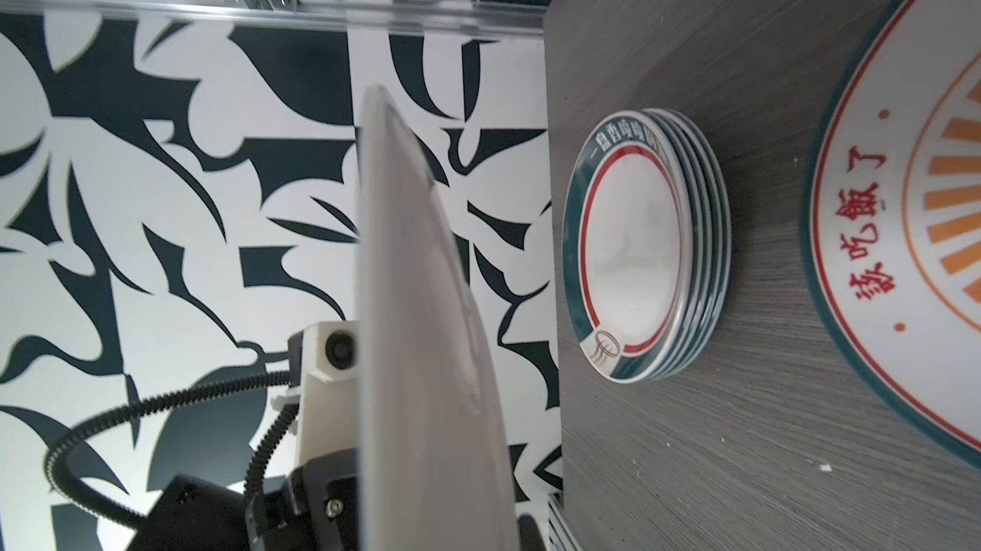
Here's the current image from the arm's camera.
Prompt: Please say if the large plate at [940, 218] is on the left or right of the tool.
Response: right

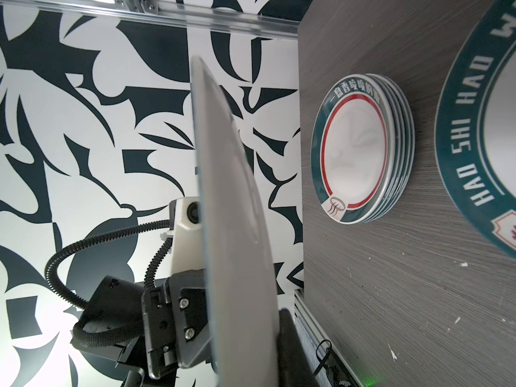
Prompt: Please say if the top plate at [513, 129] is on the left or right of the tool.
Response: right

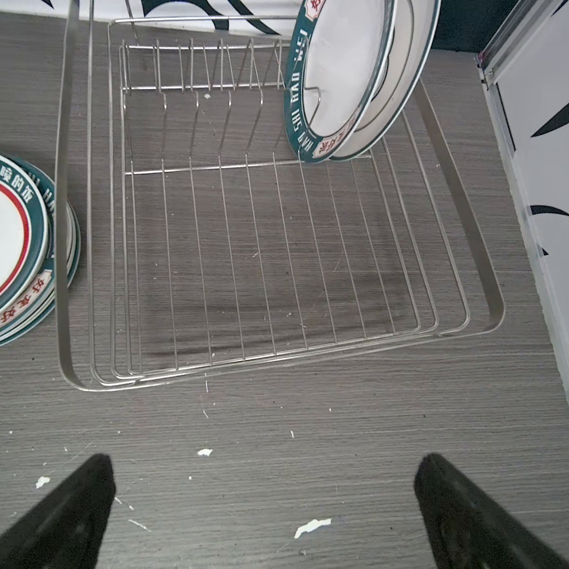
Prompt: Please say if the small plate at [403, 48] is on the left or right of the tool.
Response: right

